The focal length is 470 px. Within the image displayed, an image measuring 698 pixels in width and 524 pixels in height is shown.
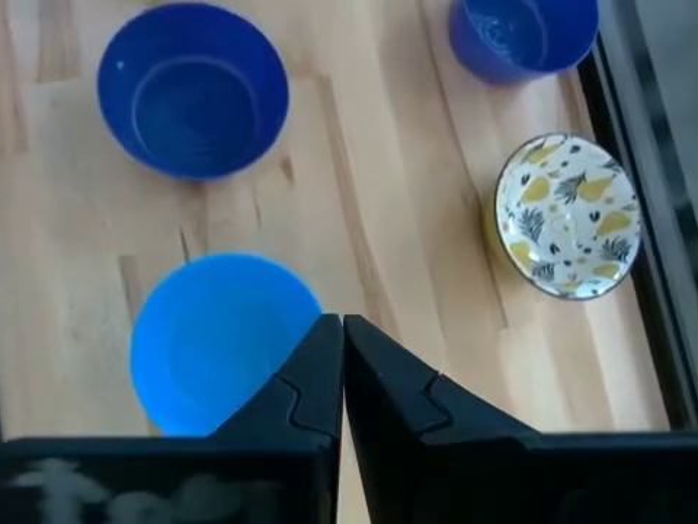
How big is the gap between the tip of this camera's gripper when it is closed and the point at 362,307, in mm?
245

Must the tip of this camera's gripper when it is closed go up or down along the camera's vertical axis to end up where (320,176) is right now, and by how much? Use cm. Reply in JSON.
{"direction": "up", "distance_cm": 8.2}

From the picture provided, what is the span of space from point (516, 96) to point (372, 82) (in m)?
0.129

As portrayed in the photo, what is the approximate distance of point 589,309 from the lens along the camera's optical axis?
410 millimetres

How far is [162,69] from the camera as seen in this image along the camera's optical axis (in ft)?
1.072

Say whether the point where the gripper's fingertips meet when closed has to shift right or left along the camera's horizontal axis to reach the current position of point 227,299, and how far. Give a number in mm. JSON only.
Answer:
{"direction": "left", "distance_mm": 85}

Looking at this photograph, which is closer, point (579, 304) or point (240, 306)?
point (240, 306)

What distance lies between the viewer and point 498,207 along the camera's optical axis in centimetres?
33.1

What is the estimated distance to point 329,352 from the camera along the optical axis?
8.4 cm

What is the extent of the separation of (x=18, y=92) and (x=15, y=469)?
0.361 m

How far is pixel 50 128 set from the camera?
0.304m

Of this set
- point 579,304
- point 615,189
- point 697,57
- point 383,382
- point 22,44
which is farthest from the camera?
point 697,57

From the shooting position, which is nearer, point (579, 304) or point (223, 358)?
point (223, 358)

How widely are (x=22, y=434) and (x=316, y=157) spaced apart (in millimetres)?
271

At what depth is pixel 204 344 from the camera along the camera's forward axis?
0.315 metres

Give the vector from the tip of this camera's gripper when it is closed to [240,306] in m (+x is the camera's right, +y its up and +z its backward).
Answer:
(-0.076, -0.012, -0.214)

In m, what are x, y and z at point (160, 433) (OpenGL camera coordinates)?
(-0.124, -0.113, -0.302)

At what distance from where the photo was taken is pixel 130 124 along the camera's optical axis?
12.28 inches

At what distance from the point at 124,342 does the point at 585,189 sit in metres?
0.361

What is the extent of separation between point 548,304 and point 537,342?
33 millimetres

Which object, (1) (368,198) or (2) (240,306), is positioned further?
(1) (368,198)

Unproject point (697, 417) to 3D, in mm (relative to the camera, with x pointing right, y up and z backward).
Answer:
(283, -127, -410)

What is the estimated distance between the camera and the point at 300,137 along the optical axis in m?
0.355

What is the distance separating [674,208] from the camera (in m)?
1.582

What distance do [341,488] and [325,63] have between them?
31.6 cm

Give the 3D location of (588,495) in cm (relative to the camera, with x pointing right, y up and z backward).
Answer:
(1.8, -1.8, -3.7)

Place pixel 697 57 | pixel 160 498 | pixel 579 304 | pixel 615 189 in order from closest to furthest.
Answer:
pixel 160 498
pixel 615 189
pixel 579 304
pixel 697 57
